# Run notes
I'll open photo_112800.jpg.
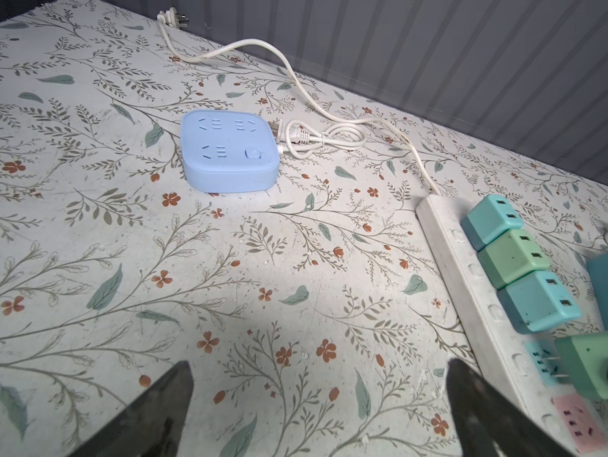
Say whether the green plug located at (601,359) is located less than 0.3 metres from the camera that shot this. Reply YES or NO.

YES.

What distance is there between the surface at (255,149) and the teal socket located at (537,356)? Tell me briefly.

Somewhere around 0.330 metres.

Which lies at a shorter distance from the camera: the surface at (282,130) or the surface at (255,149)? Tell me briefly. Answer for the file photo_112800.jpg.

The surface at (255,149), I think.

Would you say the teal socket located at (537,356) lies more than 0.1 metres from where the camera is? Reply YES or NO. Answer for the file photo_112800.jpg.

YES.

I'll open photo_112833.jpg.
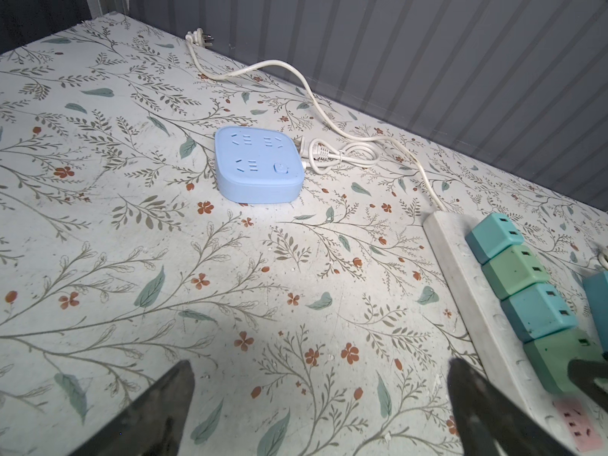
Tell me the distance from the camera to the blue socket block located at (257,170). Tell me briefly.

Maybe 0.287 metres.

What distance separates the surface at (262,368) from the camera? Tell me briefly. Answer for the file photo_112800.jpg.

0.195 metres.

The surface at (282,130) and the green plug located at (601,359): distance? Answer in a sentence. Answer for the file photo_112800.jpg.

The distance is about 0.373 metres.

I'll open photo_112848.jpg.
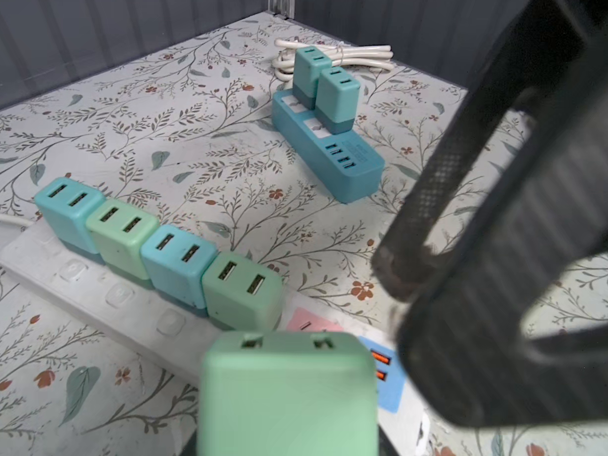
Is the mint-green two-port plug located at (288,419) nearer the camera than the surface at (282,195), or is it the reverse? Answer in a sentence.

Pretty sure it's the mint-green two-port plug located at (288,419).

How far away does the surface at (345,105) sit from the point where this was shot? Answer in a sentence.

Its depth is about 0.333 metres.

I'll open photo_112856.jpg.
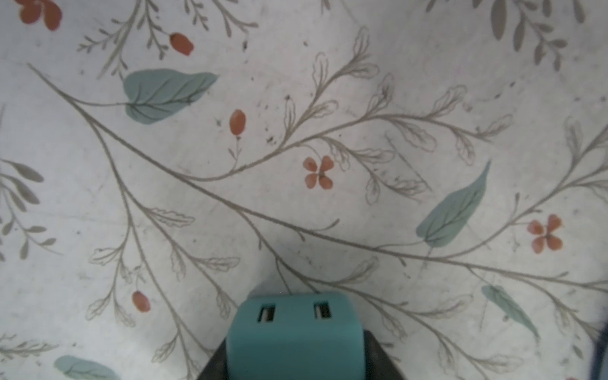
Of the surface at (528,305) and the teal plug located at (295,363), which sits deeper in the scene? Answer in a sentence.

It would be the surface at (528,305).

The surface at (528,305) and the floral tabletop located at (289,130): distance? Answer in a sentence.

My estimate is 0.110 metres.

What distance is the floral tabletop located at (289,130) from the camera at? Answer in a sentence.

The camera is 0.092 metres from the floral tabletop located at (289,130).

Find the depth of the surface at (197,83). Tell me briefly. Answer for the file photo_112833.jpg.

0.405 metres or so.

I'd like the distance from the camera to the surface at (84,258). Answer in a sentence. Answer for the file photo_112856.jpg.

The camera is 0.092 metres from the surface at (84,258).

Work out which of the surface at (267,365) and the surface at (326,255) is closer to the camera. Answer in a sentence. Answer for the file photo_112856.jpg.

The closer one is the surface at (267,365).

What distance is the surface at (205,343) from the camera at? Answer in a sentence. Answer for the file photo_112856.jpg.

It's about 0.095 metres away.

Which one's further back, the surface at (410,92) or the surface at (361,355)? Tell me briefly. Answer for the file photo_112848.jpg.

the surface at (410,92)

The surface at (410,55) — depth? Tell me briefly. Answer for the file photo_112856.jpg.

Maybe 0.092 metres.

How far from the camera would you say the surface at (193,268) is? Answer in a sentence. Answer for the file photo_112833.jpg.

The surface at (193,268) sits about 0.236 metres away.

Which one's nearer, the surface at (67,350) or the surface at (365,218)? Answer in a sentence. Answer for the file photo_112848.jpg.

It looks like the surface at (67,350) is nearer.

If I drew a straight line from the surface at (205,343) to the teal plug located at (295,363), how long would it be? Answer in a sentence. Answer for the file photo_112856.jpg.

My estimate is 0.042 metres.

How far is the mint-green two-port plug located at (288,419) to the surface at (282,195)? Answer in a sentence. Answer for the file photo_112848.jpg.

My estimate is 0.274 metres.

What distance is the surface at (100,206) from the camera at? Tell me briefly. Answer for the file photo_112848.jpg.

Close to 0.203 metres.

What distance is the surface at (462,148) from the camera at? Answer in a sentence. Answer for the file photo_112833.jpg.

The surface at (462,148) sits about 0.570 metres away.

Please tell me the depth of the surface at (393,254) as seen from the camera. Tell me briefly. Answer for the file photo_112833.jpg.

0.312 metres.

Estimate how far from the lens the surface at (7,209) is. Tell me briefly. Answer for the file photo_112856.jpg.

Maybe 0.090 metres.

